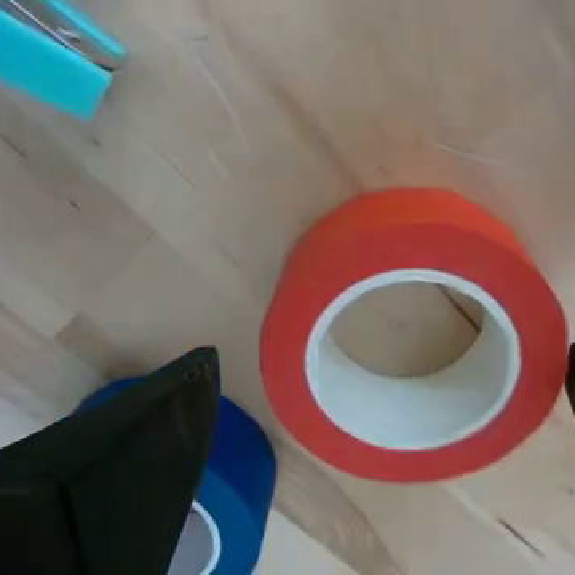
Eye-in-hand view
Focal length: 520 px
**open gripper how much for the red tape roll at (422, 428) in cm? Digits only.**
6.1

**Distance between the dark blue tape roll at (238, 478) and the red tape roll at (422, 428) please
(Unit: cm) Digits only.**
4.6

